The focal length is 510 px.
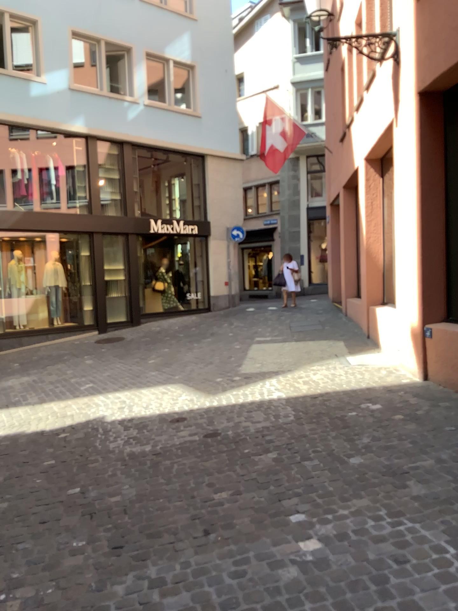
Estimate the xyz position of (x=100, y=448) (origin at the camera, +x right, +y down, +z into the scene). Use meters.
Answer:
(-1.18, 1.32, 4.62)

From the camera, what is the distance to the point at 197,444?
14.6 feet

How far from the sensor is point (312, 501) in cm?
313

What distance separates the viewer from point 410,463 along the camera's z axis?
3.54 meters

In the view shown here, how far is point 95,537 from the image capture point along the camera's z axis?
2.99m

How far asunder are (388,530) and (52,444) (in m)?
3.41

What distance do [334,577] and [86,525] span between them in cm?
160

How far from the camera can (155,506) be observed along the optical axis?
131 inches

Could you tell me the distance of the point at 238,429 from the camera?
15.4 ft

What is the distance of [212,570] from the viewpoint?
8.20 ft

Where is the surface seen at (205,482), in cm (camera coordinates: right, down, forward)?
(-18, 127, 362)

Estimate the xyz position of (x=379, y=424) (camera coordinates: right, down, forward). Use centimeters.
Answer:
(129, 105, 439)

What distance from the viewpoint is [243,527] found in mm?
2902

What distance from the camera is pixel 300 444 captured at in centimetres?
415

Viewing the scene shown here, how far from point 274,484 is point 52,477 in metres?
1.84
